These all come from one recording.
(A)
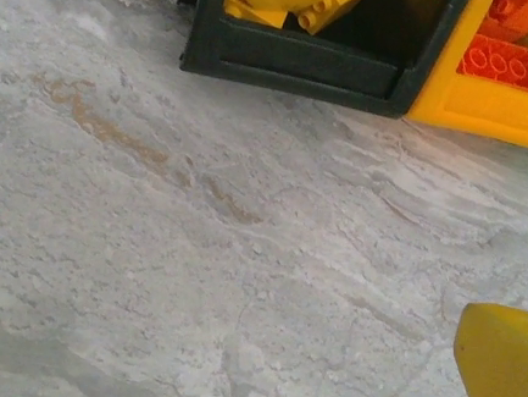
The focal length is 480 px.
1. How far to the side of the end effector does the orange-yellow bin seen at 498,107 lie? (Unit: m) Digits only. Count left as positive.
-0.149
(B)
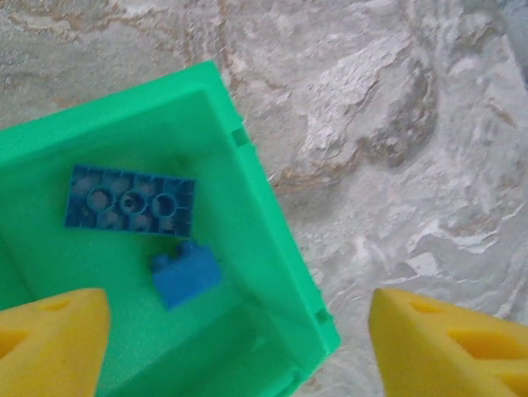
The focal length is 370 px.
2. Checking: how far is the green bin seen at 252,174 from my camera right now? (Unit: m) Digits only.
0.160
